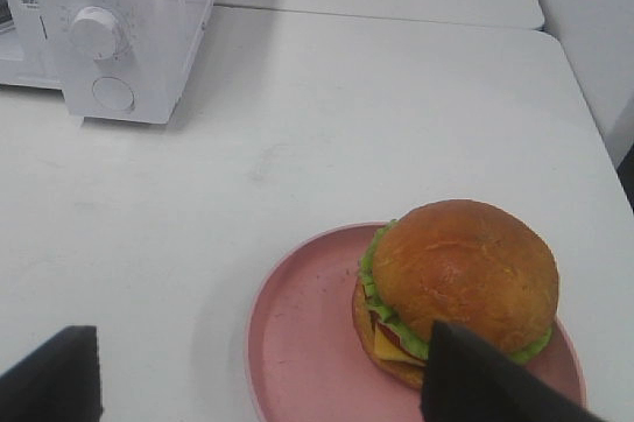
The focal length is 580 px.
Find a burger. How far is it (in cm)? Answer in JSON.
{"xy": [459, 280], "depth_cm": 31.6}
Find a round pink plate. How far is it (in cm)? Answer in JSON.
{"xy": [308, 357], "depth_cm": 38.8}
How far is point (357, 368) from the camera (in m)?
0.384
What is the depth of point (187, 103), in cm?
57.7
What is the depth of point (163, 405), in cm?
37.1
